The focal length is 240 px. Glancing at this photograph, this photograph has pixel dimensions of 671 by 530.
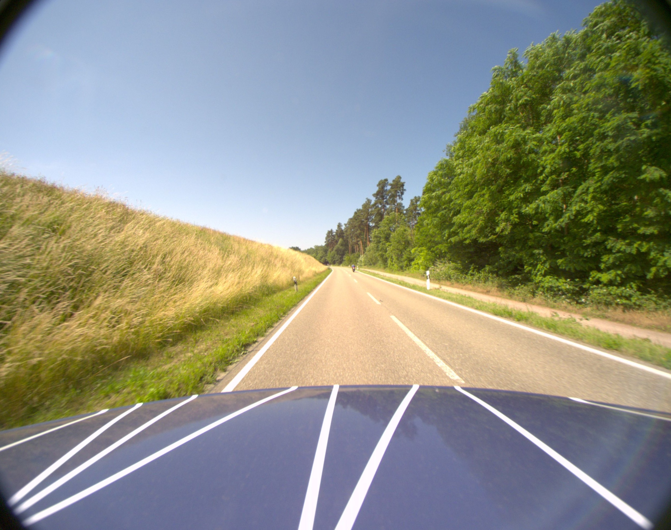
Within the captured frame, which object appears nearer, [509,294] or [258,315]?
[258,315]

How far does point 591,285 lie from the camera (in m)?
9.75

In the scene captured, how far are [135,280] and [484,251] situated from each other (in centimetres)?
2335

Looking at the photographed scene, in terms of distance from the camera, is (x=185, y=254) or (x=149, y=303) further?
(x=185, y=254)

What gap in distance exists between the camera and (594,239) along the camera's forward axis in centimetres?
901

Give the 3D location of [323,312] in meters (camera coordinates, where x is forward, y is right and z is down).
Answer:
(8.47, -0.47, 1.60)

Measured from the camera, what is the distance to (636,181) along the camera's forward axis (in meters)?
7.13

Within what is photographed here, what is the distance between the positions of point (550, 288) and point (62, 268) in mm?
16725

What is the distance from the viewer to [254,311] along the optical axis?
346 inches

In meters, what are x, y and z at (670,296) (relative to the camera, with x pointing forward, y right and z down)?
(8.05, 11.39, 0.99)

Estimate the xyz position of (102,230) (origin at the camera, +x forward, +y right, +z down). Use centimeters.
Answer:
(693, -690, -109)

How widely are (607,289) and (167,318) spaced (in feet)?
49.4

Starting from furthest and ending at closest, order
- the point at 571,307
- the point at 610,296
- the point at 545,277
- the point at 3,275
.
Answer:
the point at 545,277
the point at 571,307
the point at 610,296
the point at 3,275

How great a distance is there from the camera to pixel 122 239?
24.0 ft

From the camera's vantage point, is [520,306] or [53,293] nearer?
[53,293]

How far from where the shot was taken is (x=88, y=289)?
542 centimetres

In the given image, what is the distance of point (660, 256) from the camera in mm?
7592

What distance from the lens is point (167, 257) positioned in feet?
32.2

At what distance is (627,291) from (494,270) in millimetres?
6913

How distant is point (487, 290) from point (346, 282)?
1101 centimetres

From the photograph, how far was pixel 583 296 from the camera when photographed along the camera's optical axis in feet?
34.6

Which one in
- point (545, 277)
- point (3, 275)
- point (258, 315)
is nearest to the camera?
point (3, 275)

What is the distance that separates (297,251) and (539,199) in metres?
43.2
